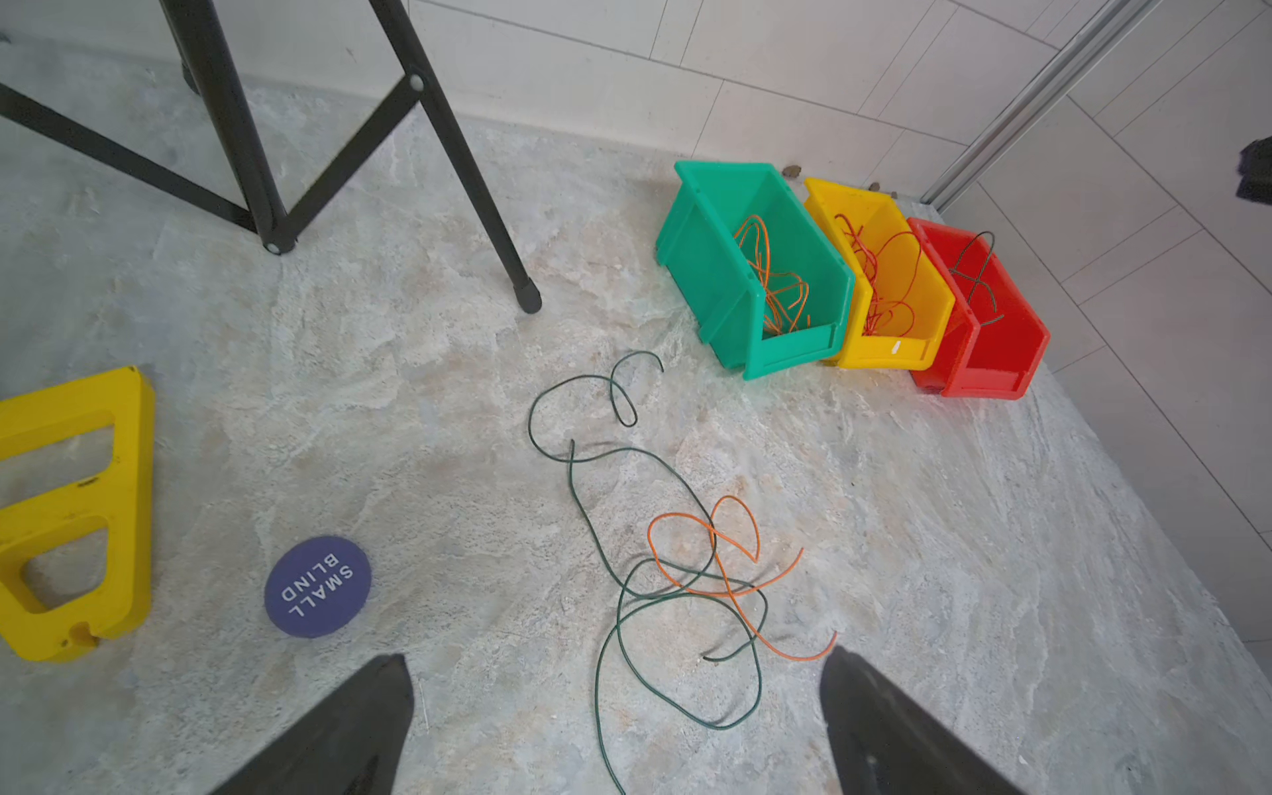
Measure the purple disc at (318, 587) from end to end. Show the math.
Actual span ≈ 4.7 cm
Edge pixels: (285, 554), (350, 619)
Apparent span = √((350 − 285)² + (619 − 554)²) = 92 px
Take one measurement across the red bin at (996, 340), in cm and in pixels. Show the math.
Actual span ≈ 18.1 cm
Edge pixels: (979, 237), (981, 397)
Apparent span = √((981 − 979)² + (397 − 237)²) = 160 px
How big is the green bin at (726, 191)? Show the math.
Actual span ≈ 19.9 cm
Edge pixels: (675, 167), (816, 360)
Apparent span = √((816 − 675)² + (360 − 167)²) = 239 px
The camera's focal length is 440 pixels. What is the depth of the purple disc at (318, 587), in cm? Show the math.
Depth = focal length × actual span ÷ apparent span = 440 × 4.7 ÷ 92 = 22.5 cm
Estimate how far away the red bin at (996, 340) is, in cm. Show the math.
Depth = focal length × actual span ÷ apparent span = 440 × 18.1 ÷ 160 = 49.8 cm
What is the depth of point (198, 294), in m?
0.281
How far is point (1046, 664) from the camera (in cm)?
36.2
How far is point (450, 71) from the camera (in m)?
0.432
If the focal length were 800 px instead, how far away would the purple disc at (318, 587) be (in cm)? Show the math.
Depth = focal length × actual span ÷ apparent span = 800 × 4.7 ÷ 92 = 40.9 cm
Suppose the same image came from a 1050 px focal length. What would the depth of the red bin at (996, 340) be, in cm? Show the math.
Depth = focal length × actual span ÷ apparent span = 1050 × 18.1 ÷ 160 = 118.8 cm
